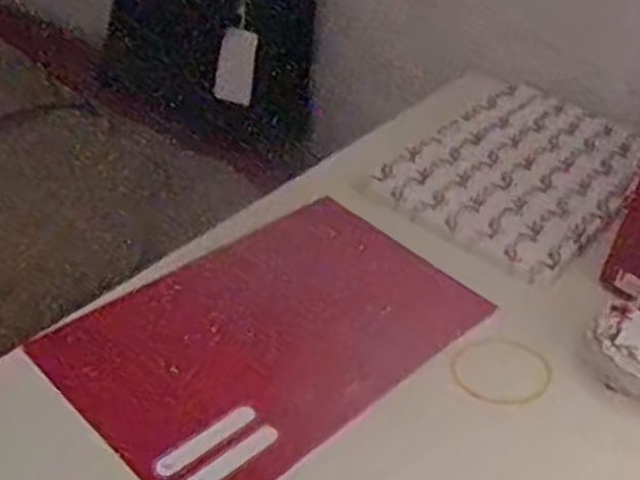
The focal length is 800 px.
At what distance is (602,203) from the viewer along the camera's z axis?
649 millimetres

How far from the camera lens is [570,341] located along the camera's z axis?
0.521m

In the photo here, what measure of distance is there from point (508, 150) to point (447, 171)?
0.070 metres

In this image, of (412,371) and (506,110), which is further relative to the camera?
(506,110)

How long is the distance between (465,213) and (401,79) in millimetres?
175

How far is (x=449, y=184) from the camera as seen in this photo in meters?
0.657

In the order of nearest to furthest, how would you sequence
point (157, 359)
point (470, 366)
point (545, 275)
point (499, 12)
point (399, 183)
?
point (157, 359) → point (470, 366) → point (545, 275) → point (399, 183) → point (499, 12)

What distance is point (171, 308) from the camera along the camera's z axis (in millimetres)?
469

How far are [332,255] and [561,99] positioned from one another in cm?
35.4

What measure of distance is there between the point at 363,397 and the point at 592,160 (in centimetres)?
34.1

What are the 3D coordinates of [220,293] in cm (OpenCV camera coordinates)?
(-6.0, 3.2, 49.1)

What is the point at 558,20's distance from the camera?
2.474ft

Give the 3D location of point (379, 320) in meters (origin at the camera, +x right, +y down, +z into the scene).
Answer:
(0.039, 0.052, 0.522)

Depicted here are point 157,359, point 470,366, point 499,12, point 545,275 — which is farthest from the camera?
point 499,12

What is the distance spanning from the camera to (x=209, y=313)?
0.479m

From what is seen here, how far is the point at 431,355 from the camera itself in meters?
0.515

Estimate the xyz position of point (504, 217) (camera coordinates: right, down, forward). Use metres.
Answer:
(0.144, -0.017, 0.624)

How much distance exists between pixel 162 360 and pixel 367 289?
0.148 m

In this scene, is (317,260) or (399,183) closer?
(317,260)

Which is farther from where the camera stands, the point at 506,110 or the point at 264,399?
the point at 506,110

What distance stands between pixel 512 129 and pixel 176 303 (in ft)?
1.291

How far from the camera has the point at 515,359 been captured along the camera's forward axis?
0.511 m

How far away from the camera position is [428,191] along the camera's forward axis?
0.645 metres
